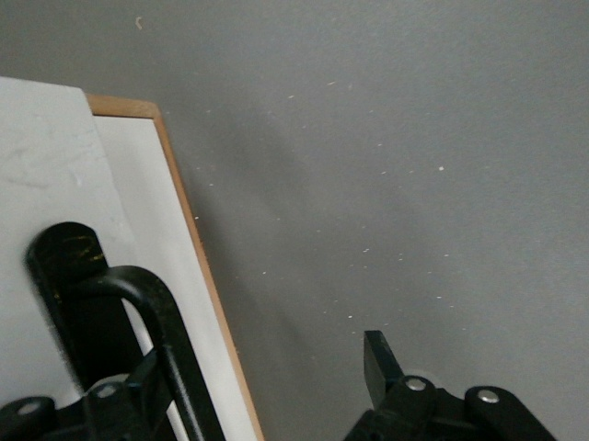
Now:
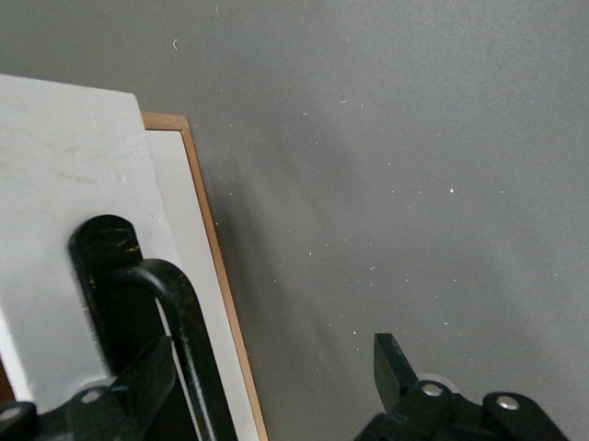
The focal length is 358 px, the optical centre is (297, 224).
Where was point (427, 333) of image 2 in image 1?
[421, 308]
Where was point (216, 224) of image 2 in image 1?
[196, 218]
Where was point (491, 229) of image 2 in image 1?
[479, 203]
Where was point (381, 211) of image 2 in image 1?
[373, 193]
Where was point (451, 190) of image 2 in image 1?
[441, 168]
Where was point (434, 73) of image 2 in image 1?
[421, 53]
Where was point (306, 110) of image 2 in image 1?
[292, 93]
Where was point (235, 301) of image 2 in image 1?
[221, 299]
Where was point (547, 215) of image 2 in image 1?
[528, 186]
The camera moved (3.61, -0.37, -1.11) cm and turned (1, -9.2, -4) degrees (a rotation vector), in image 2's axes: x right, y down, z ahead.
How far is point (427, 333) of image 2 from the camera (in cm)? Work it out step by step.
Match in image 1: (421, 308)
Lens distortion: small
With the camera's turn undone = (421, 308) rotated by (-1, 9.2, 4) degrees = (483, 332)
Disparity in x = 483 - 427 = 56 px
Pixels from centre = 483 - 297 = 186 px
Depth = (focal length * move right - pixels from centre * move ahead) / disparity = (358 * 3.61 - 186 * (-1.11)) / 56 = (1292.38 - (-206.46)) / 56 = 1498.84 / 56 = 26.8 cm
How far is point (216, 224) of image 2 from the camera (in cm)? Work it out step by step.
Match in image 1: (196, 218)
Lens distortion: small
With the camera's turn undone = (196, 218) rotated by (-1, 9.2, 4) degrees = (256, 220)
Disparity in x = 256 - 216 = 40 px
Pixels from centre = 256 - 297 = -41 px
Depth = (focal length * move right - pixels from centre * move ahead) / disparity = (358 * 3.61 - (-41) * (-1.11)) / 40 = (1292.38 - 45.51) / 40 = 1246.87 / 40 = 31.2 cm
